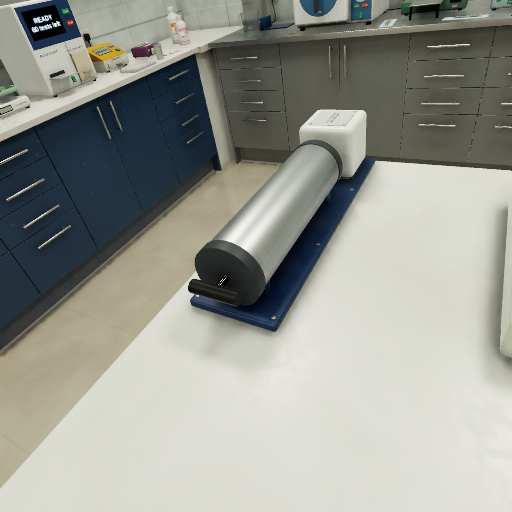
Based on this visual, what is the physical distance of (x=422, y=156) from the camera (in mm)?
2367

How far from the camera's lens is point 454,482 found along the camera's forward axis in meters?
0.37

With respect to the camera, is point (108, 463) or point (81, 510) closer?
point (81, 510)

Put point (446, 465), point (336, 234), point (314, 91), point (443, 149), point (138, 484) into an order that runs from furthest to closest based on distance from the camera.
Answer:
1. point (314, 91)
2. point (443, 149)
3. point (336, 234)
4. point (138, 484)
5. point (446, 465)

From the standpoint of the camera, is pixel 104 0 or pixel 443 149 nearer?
pixel 443 149

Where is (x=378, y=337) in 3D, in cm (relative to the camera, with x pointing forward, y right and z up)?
(51.7, 17.0, -11.3)

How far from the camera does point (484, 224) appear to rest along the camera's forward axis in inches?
26.30

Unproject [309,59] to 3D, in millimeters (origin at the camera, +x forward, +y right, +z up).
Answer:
(2329, 334, 1228)

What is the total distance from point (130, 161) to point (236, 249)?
195.3cm

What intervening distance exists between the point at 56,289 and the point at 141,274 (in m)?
0.45

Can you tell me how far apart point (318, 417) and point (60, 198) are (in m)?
1.87

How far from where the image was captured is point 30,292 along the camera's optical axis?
6.073 feet

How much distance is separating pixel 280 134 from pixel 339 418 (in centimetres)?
256.0

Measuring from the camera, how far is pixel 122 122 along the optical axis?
2.14 m

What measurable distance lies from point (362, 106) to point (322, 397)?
2274 mm

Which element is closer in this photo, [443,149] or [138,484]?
[138,484]

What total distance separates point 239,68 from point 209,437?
2.63 m

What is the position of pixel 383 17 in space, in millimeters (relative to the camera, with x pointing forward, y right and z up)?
(2264, 774, 1448)

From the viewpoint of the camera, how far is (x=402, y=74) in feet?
7.01

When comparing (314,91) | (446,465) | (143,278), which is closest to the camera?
(446,465)

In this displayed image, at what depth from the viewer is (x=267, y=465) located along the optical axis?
410 mm

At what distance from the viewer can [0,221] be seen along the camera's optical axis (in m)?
1.67

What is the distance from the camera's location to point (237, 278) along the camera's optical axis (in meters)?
0.54
